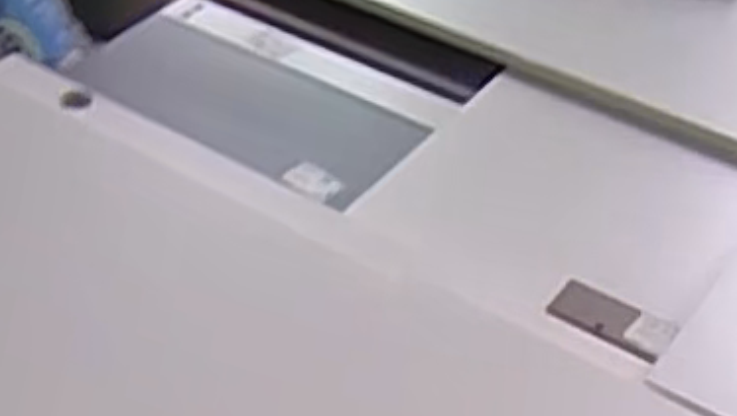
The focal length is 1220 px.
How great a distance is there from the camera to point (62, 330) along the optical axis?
1103mm

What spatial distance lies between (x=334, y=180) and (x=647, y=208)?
352mm

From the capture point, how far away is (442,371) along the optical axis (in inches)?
40.35

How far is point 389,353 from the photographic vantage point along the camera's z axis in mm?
1045

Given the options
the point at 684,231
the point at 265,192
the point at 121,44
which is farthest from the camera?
the point at 121,44

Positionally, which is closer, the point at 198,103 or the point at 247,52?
the point at 198,103

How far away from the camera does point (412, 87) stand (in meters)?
1.460

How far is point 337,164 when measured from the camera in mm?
1321

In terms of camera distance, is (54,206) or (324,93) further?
(324,93)

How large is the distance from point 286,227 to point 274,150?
200 millimetres

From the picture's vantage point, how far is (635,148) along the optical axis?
4.470 ft

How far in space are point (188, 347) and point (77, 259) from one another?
0.152m

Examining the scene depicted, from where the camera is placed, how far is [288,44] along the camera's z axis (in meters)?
1.547

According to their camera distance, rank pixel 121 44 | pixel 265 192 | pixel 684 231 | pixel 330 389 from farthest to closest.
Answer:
pixel 121 44
pixel 684 231
pixel 265 192
pixel 330 389

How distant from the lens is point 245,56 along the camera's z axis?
1.542 metres

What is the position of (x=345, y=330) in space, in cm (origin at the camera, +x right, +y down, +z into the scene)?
(-2.0, 10.8, 107.4)

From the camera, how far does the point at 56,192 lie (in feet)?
3.974

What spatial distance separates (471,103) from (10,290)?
22.90 inches

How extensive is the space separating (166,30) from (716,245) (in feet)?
2.393

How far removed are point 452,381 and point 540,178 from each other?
0.443 m

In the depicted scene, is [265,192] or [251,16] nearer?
[265,192]

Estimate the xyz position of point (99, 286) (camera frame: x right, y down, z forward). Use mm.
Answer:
(-255, 74, 1141)

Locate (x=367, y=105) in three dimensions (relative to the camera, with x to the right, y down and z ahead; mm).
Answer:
(-1, -119, 1427)
